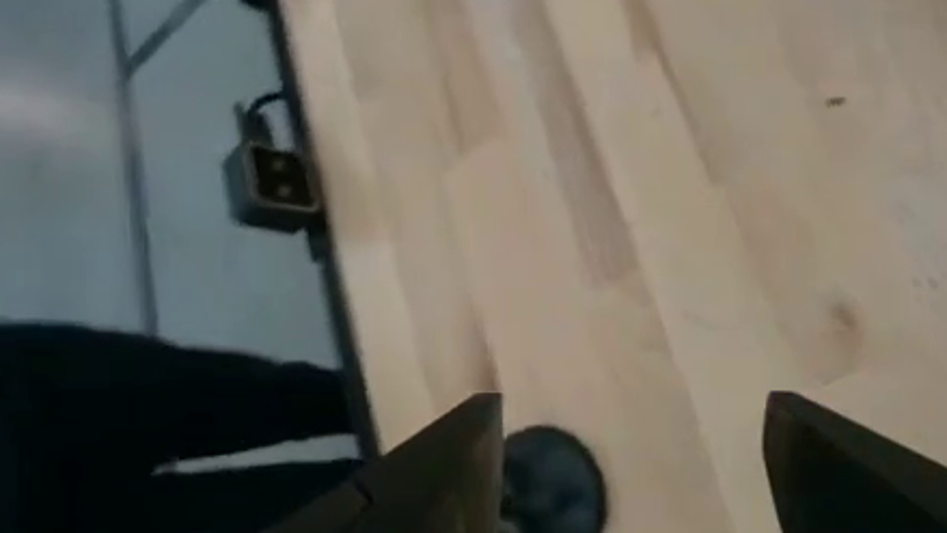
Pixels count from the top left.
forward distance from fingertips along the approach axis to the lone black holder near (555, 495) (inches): 6.9
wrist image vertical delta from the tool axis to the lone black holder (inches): down: 5.6
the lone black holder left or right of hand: left
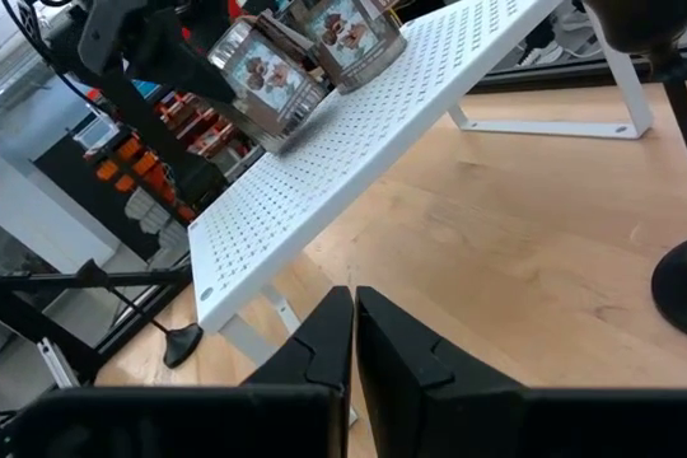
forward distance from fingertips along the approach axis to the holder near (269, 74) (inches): 10.0
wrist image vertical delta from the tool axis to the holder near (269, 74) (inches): up: 2.3
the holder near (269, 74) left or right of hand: left
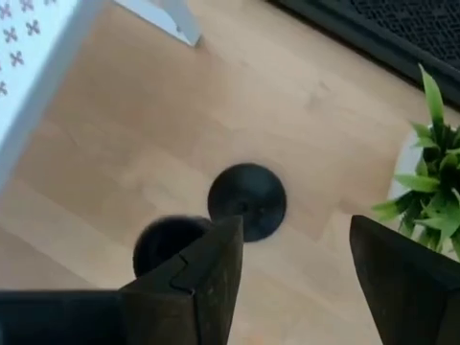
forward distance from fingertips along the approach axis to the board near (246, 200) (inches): 6.1
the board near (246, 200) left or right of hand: left
